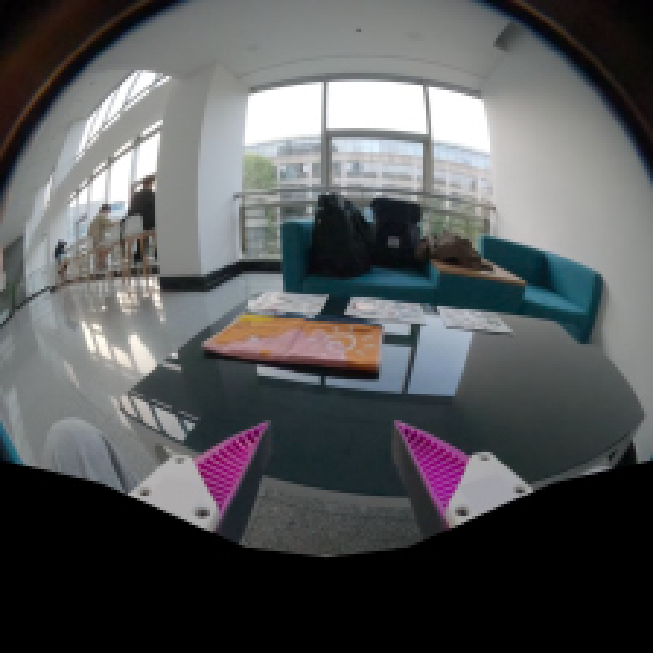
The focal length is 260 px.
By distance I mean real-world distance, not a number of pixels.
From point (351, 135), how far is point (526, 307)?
9.192 feet

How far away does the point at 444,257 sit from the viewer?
1078mm

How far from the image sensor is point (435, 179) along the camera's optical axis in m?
2.466

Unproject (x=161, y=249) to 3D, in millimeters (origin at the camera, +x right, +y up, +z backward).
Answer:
(-1991, 921, -2496)

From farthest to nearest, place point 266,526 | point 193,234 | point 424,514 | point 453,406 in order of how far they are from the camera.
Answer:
1. point 193,234
2. point 266,526
3. point 453,406
4. point 424,514

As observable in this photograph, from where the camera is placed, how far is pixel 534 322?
2.067 feet

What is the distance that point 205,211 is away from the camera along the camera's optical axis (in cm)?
235.6

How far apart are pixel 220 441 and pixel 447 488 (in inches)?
11.07

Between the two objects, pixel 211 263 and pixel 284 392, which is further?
pixel 211 263

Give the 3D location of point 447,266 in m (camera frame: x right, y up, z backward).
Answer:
(0.542, 0.266, -1.040)

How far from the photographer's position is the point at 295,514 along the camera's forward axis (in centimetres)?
52.2

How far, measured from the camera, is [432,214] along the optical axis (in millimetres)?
2621

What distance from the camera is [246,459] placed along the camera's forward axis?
0.105 metres

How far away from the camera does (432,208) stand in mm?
2589

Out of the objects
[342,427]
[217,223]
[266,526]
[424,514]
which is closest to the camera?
[424,514]

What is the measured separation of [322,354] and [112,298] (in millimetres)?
3455

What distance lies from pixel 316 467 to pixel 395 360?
0.265 metres

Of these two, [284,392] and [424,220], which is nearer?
[284,392]

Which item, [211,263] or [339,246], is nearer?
[339,246]

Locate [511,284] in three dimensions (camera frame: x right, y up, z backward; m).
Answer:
(0.830, 0.187, -0.913)

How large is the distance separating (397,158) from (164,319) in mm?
3044

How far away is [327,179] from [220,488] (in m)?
3.291

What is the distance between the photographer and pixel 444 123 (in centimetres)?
208.8
